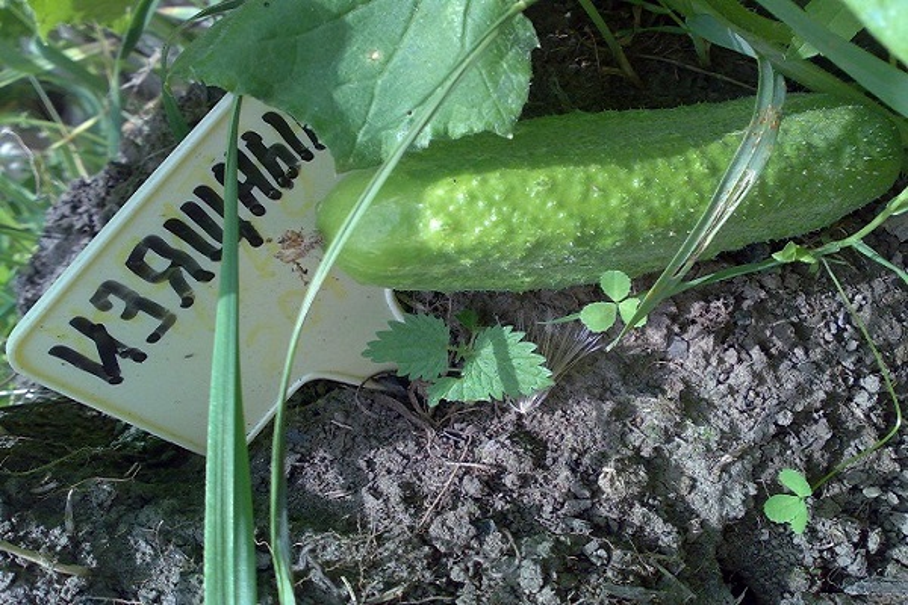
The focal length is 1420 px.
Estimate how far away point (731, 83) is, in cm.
33.6
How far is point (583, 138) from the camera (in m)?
0.301
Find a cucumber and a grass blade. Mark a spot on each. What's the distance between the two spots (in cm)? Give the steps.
Cucumber: pixel (604, 194), depth ≈ 29.1 cm
Grass blade: pixel (724, 192), depth ≈ 28.1 cm
Difference across the image ≈ 2.3 cm
Depth difference = 29.1 − 28.1 = 1.0 cm
Distance = √(difference across the image² + depth difference²) = √(2.3² + 1.0²) = 2.5 cm
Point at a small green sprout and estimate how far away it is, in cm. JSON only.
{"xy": [475, 359], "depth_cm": 29.7}
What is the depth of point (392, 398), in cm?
30.8
